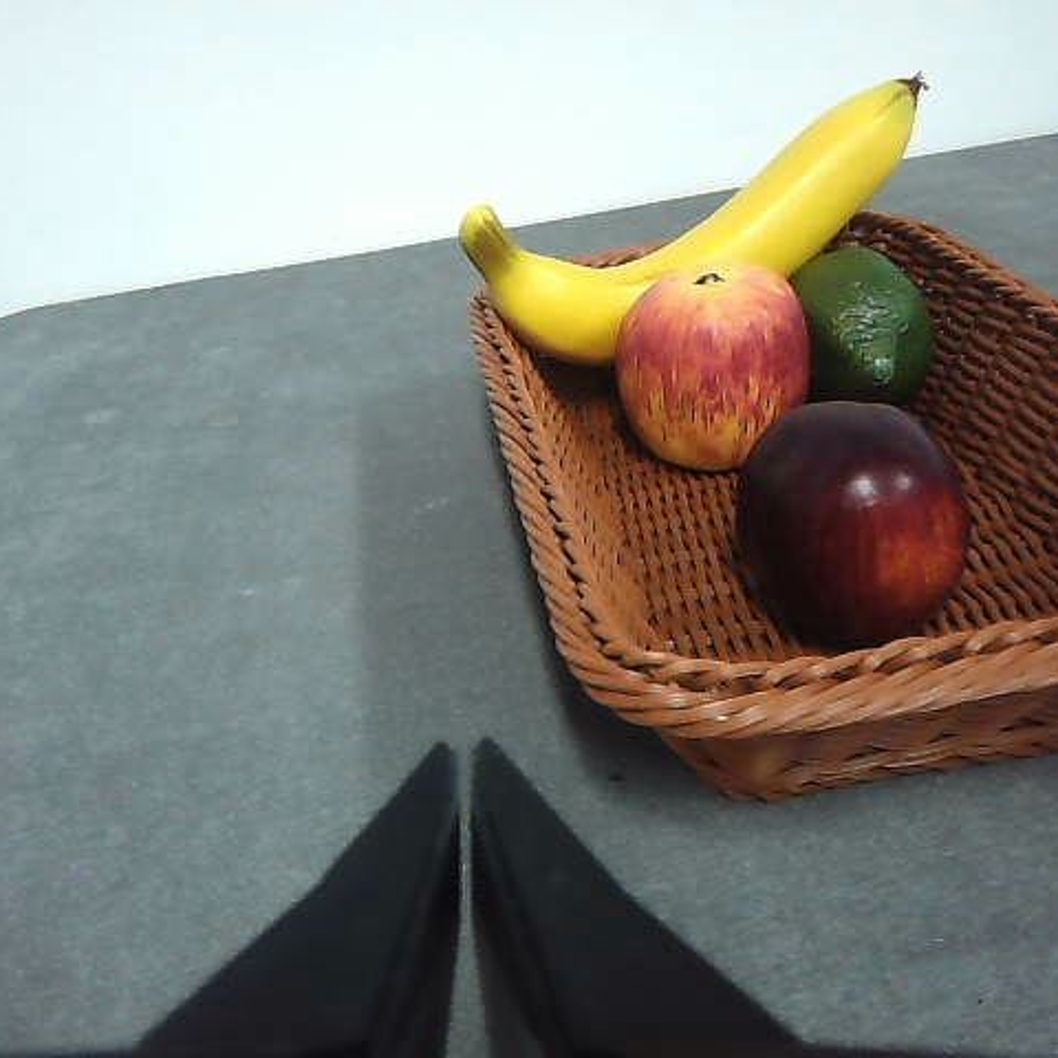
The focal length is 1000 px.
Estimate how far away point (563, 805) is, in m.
0.266
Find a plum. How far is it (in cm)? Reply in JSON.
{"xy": [851, 519], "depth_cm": 26.3}
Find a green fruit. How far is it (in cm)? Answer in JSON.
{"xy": [867, 325], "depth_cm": 36.7}
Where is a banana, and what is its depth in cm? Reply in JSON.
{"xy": [737, 221], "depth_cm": 40.6}
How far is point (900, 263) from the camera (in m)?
0.417
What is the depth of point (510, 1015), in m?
0.098
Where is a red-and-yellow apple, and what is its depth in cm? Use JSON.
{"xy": [713, 364], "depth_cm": 34.3}
